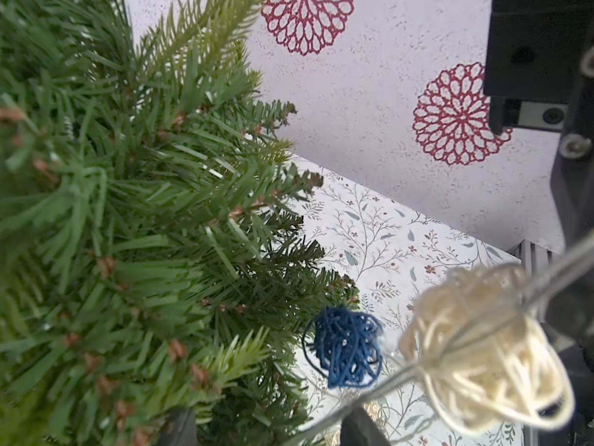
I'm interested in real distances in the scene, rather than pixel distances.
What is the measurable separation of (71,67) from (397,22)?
64.9cm

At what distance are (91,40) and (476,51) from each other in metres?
0.640

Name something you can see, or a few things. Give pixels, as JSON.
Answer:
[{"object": "blue ball", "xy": [348, 348]}, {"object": "cream ball", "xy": [484, 348]}]

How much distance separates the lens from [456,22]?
1.878ft

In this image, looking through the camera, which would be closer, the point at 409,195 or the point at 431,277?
the point at 431,277

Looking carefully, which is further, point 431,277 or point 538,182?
point 538,182

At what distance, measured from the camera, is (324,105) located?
0.753m

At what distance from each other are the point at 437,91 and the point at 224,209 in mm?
638

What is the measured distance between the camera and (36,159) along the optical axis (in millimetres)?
66

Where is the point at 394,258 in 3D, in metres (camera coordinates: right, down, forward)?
(0.157, 0.056, 0.542)

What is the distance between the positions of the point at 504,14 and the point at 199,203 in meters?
0.111

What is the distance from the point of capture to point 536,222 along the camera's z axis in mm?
660

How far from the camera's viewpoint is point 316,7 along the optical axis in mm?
664

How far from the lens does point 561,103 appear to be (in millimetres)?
120

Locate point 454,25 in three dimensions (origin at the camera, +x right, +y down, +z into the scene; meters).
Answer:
(0.259, -0.306, 0.575)

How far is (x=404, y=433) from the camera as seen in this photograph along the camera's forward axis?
1.149ft

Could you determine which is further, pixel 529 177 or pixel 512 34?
pixel 529 177

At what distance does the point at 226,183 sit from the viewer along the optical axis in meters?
0.104
